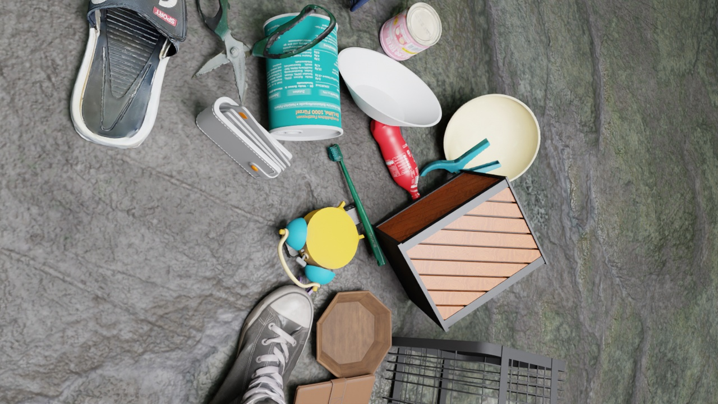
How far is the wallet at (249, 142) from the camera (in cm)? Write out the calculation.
Opposite edges: (209, 106), (278, 175)
Real span across the line of sight ≈ 12.0 cm
Apparent span = √((278 − 209)² + (175 − 106)²) = 98 px
Focal length ≈ 510 px
Distance from the camera = focal length × real span / apparent span = 510 × 12.0 / 98 = 62.4 cm
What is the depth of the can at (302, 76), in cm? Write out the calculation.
Opposite edges: (295, 12), (302, 141)
Real span across the line of sight ≈ 17.1 cm
Apparent span = √((302 − 295)² + (141 − 12)²) = 129 px
Distance from the camera = focal length × real span / apparent span = 510 × 17.1 / 129 = 67.6 cm
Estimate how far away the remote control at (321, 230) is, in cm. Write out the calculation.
Opposite edges: (281, 236), (363, 236)
Real span across the line of sight ≈ 11.8 cm
Apparent span = 363 − 281 = 82 px
Distance from the camera = focal length × real span / apparent span = 510 × 11.8 / 82 = 73.4 cm
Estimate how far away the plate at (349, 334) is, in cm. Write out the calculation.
Opposite edges: (353, 291), (353, 376)
Real span across the line of sight ≈ 12.4 cm
Apparent span = 376 − 291 = 85 px
Distance from the camera = focal length × real span / apparent span = 510 × 12.4 / 85 = 74.4 cm
